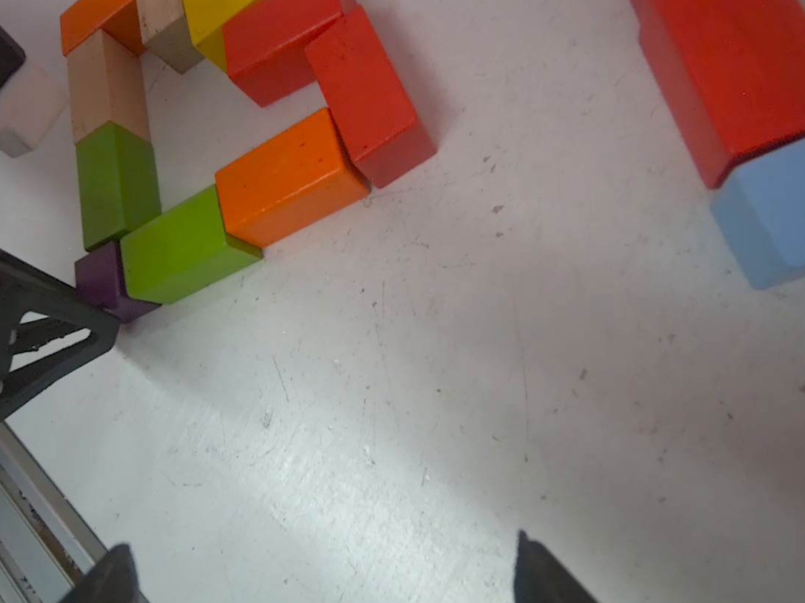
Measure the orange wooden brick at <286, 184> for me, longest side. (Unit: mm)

It measures roughly 61 millimeters.

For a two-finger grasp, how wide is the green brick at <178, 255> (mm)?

38 millimeters

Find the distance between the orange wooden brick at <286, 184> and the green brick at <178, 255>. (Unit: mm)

Estimated: 63 millimeters.

